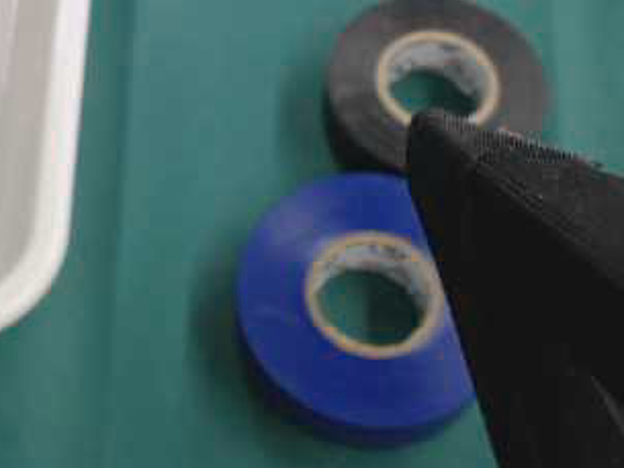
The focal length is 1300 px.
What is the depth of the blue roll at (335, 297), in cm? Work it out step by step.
Physical size ≈ 7.4 cm
Opposite edges: (302, 191), (383, 444)
Size in the image = √((383 − 302)² + (444 − 191)²) = 266 px
Depth = focal length × physical size / size in the image = 1300 × 7.4 / 266 = 36.2 cm
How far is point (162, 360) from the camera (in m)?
0.367
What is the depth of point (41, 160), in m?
0.353
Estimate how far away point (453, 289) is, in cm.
14.8
